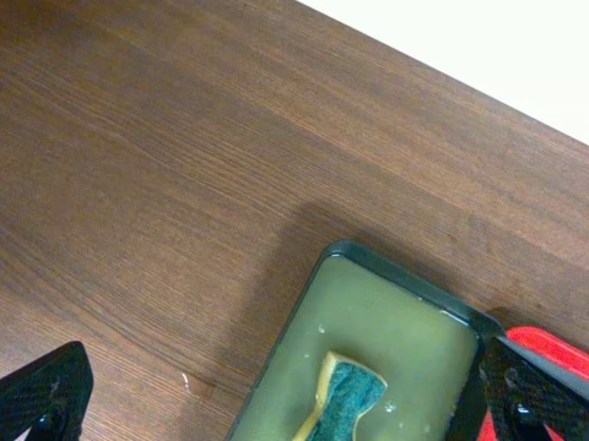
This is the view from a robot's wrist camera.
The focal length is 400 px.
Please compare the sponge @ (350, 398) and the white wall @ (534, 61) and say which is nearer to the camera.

Of the two, the sponge @ (350, 398) and the white wall @ (534, 61), the one nearest the camera is the sponge.

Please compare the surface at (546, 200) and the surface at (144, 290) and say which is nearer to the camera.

Of the two, the surface at (546, 200) and the surface at (144, 290), the one nearest the camera is the surface at (144, 290).

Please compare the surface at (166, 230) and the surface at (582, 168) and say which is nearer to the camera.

Of the two, the surface at (166, 230) and the surface at (582, 168), the one nearest the camera is the surface at (166, 230).

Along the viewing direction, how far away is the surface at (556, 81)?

The surface at (556, 81) is at a depth of 41.6cm.

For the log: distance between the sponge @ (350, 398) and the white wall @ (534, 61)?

The 3D distance between the sponge @ (350, 398) and the white wall @ (534, 61) comes to 37.8cm.

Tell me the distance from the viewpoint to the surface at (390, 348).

The surface at (390, 348) appears at a camera distance of 37.7cm.

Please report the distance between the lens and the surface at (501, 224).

Seen from the camera, the surface at (501, 224) lies at a depth of 43.1cm.

